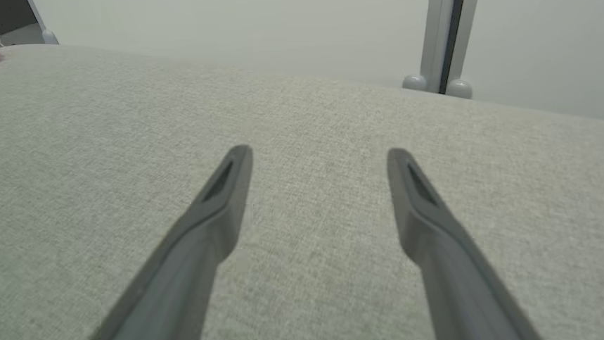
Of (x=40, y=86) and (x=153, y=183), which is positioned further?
(x=40, y=86)

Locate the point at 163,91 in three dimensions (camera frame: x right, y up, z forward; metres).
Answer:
(-0.122, 0.070, 0.305)

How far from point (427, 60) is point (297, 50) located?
0.234 meters

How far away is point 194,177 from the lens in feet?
0.665

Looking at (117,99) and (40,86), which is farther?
(40,86)

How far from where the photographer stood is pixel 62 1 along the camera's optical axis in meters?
0.827

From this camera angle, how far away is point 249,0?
1.959 ft

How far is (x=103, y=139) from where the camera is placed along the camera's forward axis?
24.3cm

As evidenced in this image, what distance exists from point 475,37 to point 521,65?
0.078 meters

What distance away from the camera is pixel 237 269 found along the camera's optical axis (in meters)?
0.154

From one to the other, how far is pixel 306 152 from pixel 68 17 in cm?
94.4

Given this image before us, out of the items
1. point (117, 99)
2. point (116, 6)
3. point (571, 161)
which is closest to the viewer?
point (571, 161)

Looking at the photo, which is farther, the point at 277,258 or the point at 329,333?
the point at 277,258

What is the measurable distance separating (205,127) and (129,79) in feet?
0.477

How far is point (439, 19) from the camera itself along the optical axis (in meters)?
0.482

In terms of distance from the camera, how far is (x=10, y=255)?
6.74 inches

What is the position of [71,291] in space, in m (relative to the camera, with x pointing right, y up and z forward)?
(-0.097, -0.051, 0.153)

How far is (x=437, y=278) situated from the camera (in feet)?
0.232

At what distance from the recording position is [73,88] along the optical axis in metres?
0.323

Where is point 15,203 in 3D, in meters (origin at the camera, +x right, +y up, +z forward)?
(-0.159, -0.019, 0.199)

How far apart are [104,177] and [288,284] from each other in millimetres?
134

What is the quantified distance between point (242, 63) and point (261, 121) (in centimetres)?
49.2

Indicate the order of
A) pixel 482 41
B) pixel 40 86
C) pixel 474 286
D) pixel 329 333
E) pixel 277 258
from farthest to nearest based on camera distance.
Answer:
pixel 482 41
pixel 40 86
pixel 277 258
pixel 329 333
pixel 474 286
